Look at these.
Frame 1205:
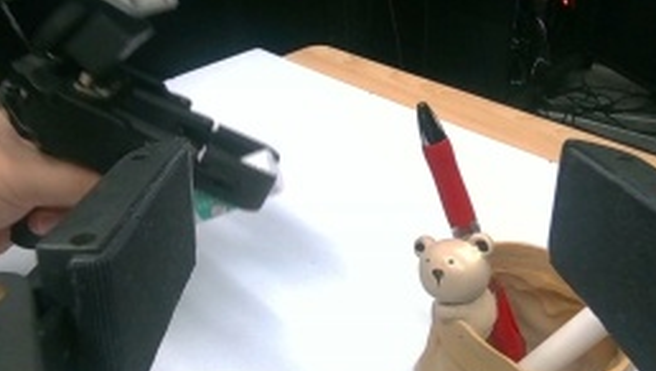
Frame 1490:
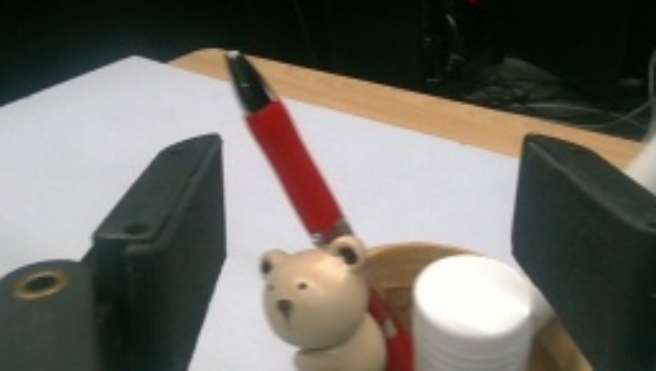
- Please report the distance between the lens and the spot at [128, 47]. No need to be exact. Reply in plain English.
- Approximately 1304 millimeters.
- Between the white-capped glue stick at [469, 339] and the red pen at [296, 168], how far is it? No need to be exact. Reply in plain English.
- About 60 millimeters, straight-line.
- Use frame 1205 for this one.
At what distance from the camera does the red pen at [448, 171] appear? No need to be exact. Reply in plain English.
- Maybe 219 millimeters.
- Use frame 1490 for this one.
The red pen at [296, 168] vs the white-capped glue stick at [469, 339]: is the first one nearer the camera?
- no
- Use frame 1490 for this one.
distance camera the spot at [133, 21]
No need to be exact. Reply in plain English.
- That's 1298 millimeters.
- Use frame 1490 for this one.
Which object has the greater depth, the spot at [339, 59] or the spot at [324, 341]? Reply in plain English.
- That's the spot at [339, 59].
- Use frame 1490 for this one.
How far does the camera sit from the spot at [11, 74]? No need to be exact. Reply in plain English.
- Somewhere near 1114 millimeters.
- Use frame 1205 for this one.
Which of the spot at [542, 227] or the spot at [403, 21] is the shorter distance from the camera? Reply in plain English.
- The spot at [542, 227] is the nearer one.
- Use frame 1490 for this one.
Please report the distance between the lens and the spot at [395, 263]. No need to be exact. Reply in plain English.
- I'd estimate 183 millimeters.
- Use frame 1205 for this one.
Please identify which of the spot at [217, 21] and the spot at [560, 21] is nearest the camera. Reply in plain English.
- The nearer one is the spot at [217, 21].
